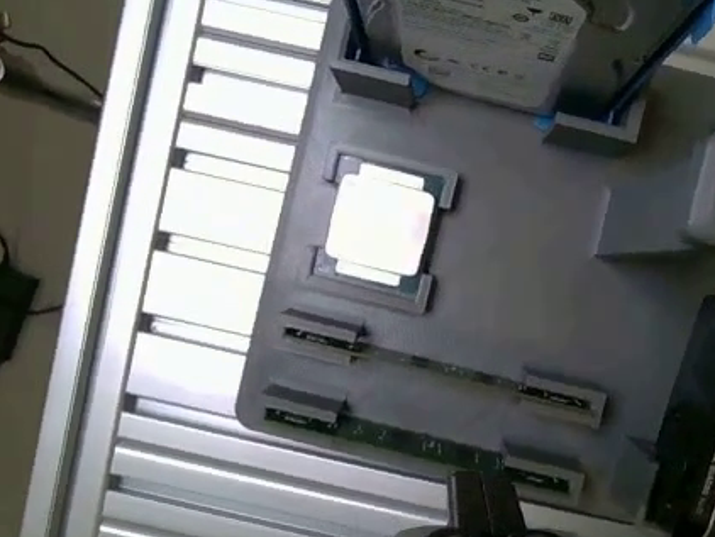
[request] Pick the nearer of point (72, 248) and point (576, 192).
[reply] Point (576, 192) sits closer.
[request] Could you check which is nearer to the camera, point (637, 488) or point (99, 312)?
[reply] Point (637, 488) is in front.
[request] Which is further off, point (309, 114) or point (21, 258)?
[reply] Point (21, 258) is further away.
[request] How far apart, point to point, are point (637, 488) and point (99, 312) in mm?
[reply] It comes to 263 millimeters.
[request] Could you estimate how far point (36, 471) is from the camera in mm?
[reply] Roughly 336 millimeters.
